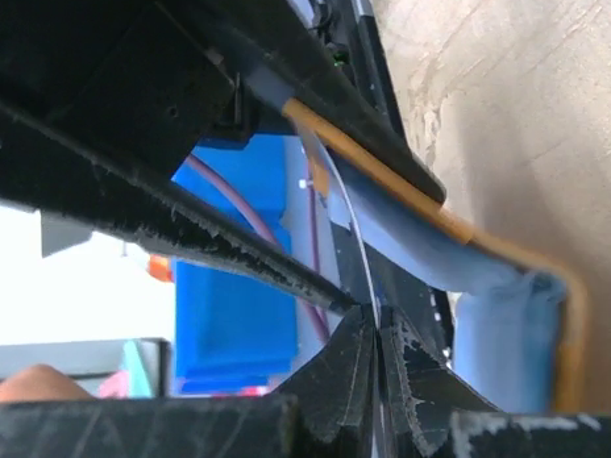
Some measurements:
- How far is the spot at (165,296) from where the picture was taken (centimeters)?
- Around 275.1 centimeters.
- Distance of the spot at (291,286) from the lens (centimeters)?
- Close to 14.6 centimeters.
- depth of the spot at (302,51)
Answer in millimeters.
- 135 millimeters or so.
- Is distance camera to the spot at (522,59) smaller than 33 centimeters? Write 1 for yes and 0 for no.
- 1
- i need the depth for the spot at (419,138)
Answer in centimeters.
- It's about 29.8 centimeters away.
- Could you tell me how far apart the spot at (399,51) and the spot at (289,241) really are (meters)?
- About 0.302 meters apart.
